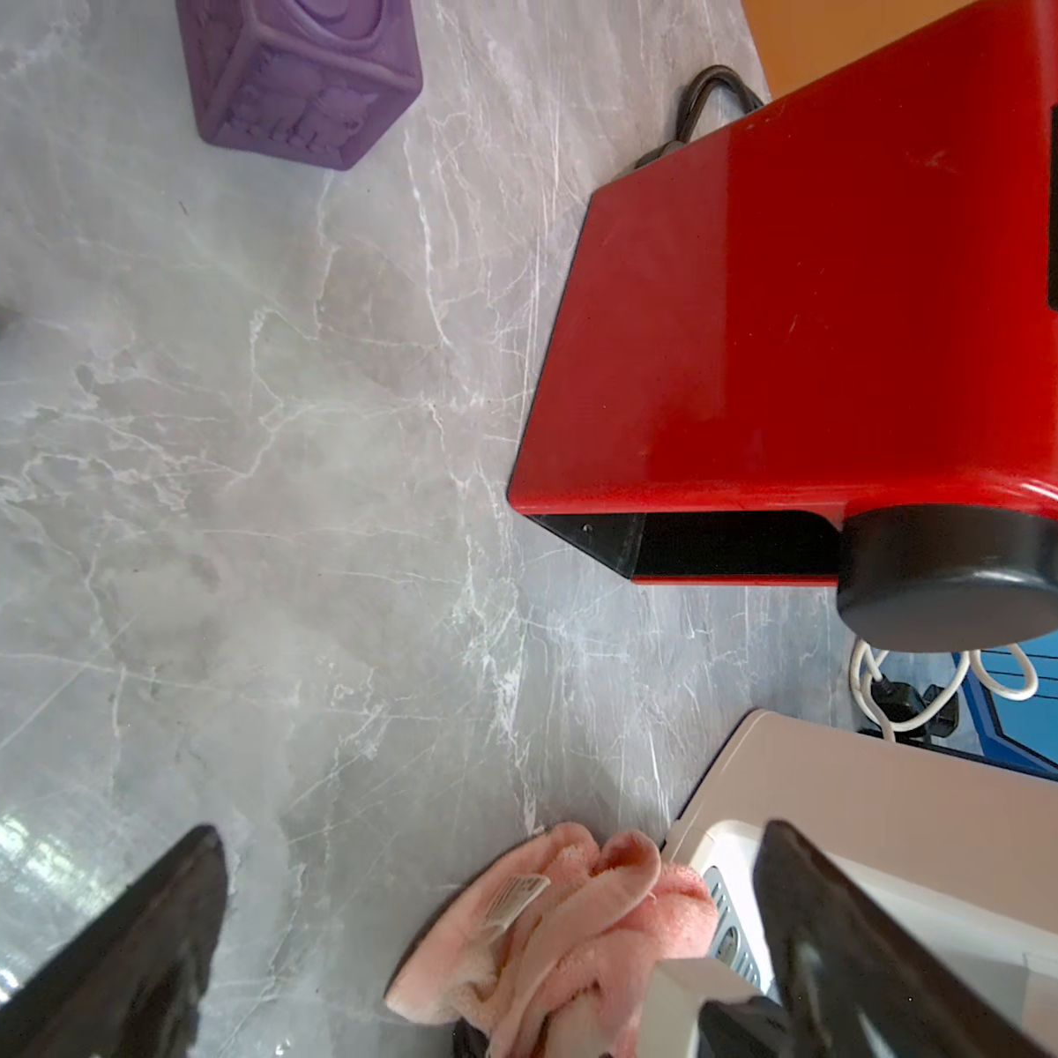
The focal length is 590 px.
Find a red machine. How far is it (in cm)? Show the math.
Location: (813, 322)
Opposite edges: (838, 612), (856, 61)
Size in the image = √((856 - 838)² + (612 - 61)²) = 551 px
True size ≈ 19.3 cm
Distance from the camera = focal length × true size / size in the image = 590 × 19.3 / 551 = 20.7 cm
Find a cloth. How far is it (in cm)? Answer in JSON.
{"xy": [547, 935], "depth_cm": 24.0}
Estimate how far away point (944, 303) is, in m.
0.172
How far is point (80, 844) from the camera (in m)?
0.171
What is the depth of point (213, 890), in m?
0.091
